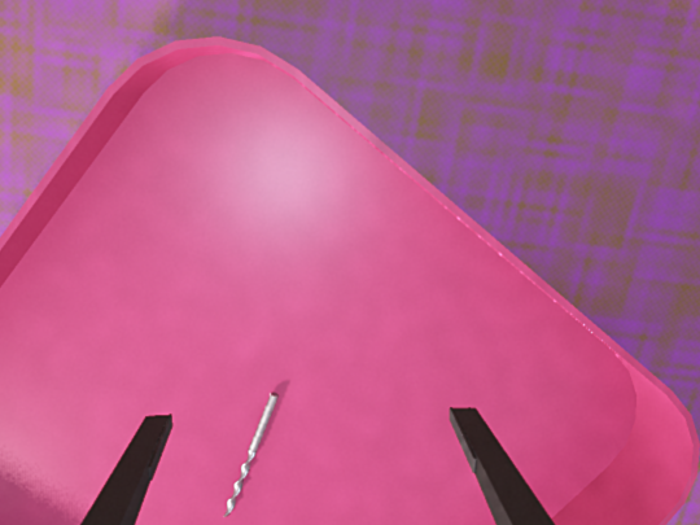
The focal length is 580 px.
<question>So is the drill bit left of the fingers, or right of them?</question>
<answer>Confirmed: left.</answer>
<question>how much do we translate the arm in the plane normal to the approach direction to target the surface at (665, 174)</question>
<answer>Shift it 136 millimeters to the right and 61 millimeters up.</answer>
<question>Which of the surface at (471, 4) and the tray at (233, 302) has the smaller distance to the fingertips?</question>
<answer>Nearer: the tray</answer>
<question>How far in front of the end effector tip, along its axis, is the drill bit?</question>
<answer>I'd say 60 millimeters.</answer>
